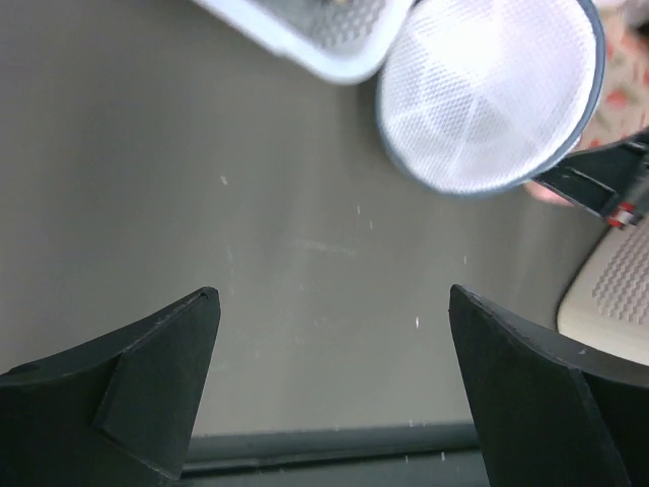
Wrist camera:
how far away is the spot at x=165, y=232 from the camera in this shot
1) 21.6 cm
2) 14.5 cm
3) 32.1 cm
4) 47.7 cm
3) 32.1 cm
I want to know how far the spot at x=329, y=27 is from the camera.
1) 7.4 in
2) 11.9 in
2) 11.9 in
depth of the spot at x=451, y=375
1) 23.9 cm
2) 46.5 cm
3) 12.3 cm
2) 46.5 cm
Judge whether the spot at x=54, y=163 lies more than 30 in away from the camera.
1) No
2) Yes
1) No
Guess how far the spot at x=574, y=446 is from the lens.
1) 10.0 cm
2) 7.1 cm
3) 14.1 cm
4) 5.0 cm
2) 7.1 cm
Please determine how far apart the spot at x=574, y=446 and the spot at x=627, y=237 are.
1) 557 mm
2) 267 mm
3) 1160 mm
1) 557 mm
